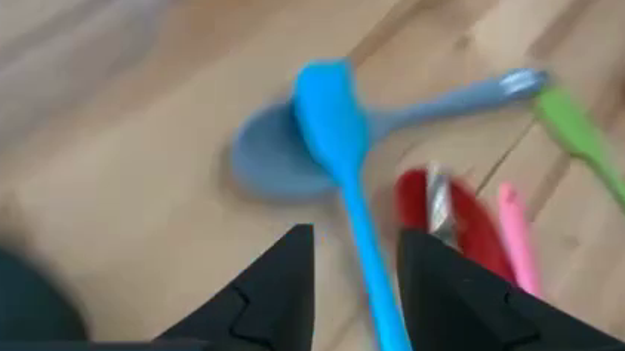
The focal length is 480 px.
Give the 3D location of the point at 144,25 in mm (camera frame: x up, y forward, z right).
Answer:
(87, 276, -98)

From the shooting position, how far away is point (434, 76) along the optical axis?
1.140 ft

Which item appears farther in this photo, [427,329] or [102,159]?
[102,159]

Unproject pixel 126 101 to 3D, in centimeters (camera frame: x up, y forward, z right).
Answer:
(4.0, 26.0, -10.1)

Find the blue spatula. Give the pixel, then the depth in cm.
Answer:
[354, 209], 26.8 cm

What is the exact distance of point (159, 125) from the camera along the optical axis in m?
0.263

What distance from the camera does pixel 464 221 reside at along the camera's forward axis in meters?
0.298

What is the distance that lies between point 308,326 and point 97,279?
17.2 cm

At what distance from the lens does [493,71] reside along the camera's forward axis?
37.1 centimetres

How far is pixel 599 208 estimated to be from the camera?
14.41 inches

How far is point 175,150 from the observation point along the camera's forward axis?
261 mm

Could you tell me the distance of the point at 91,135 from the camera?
248 millimetres

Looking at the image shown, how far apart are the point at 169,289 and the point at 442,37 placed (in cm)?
26.4

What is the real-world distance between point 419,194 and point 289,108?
94 millimetres

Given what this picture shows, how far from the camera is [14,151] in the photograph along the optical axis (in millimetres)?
232

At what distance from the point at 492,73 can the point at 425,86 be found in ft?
0.223

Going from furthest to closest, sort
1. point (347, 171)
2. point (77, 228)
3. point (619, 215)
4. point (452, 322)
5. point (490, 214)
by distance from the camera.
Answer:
point (619, 215), point (490, 214), point (347, 171), point (77, 228), point (452, 322)

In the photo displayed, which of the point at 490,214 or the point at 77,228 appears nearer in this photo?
the point at 77,228
